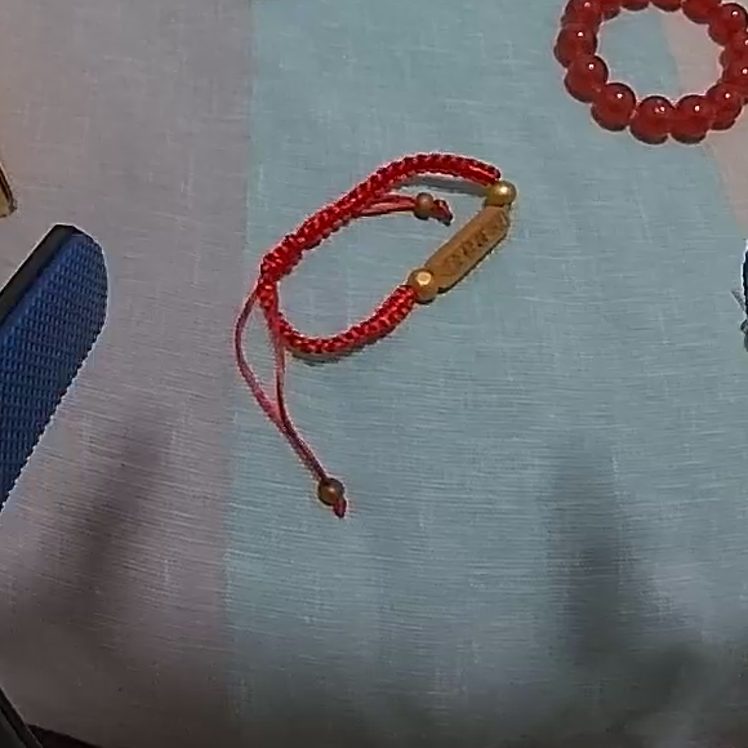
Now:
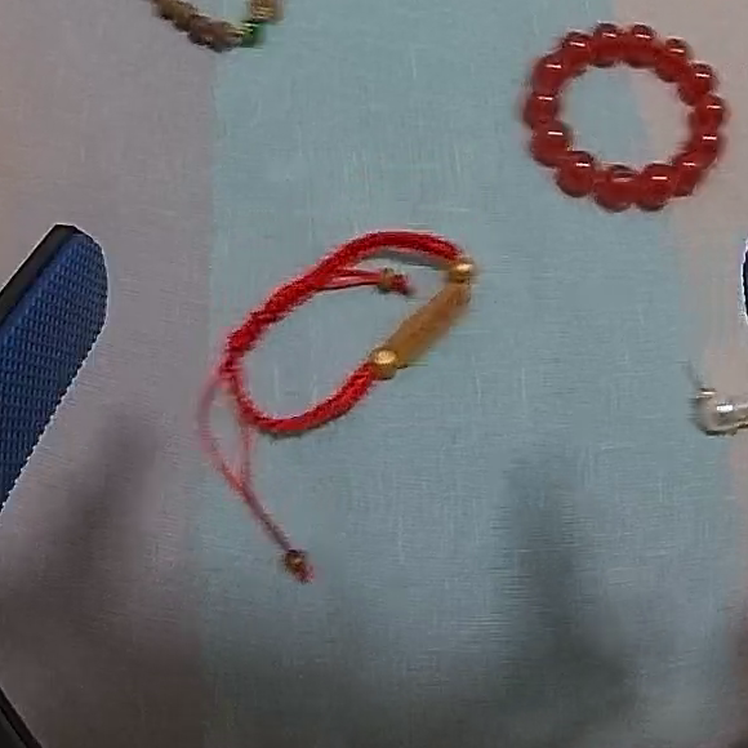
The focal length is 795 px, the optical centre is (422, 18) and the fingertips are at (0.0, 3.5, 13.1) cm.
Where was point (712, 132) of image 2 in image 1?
[747, 66]
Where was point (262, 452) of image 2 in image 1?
[297, 374]
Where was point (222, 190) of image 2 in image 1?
[262, 123]
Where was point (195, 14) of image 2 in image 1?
out of view
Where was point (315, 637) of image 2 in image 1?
[353, 579]
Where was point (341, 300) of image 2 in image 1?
[379, 225]
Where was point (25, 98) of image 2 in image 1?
[63, 45]
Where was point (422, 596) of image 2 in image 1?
[464, 536]
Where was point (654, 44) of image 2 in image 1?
out of view
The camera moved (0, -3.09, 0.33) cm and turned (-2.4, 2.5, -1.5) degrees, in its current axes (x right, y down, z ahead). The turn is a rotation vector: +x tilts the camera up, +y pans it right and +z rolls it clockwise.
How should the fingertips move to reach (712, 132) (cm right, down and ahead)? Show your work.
Match in image 1: (747, 66)
Lens distortion: noticeable, but triangulation still works here
Without the rotation = (747, 66) rotated by (2.4, -2.5, 1.5) degrees = (706, 40)
Disparity in y = 40 - 132 = -92 px
Pixels from centre = 40 - 18 = 22 px
Depth = (focal length × move down - pixels from centre × move ahead) / disparity = (795 × (-3.09) - 22 × 0.33) / (-92) = (-2456.55 - 7.26) / (-92) = -2463.81 / (-92) = 26.8 cm
Right of the camera ≈ 10.3 cm
Down from the camera ≈ 4.1 cm
Offset = (right, down, depth) - fingertips = (10.3, 4.1, 26.8) - (0.0, 3.5, 13.1) = (10.3, 0.6, 13.7) cm
Would the fingertips close on that exact spot? no
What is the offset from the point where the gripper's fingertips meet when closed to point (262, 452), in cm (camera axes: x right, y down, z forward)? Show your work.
Match in image 1: (297, 374)
Lens distortion: too large to triangulate
Estimated depth ≈ 18.0 cm
Right of the camera ≈ -4.1 cm
Down from the camera ≈ 11.2 cm
Offset = (right, down, depth) - fingertips = (-4.1, 11.2, 18.0) - (0.0, 3.5, 13.1) = (-4.1, 7.7, 4.9) cm
Would the fingertips close on that exact spot? no
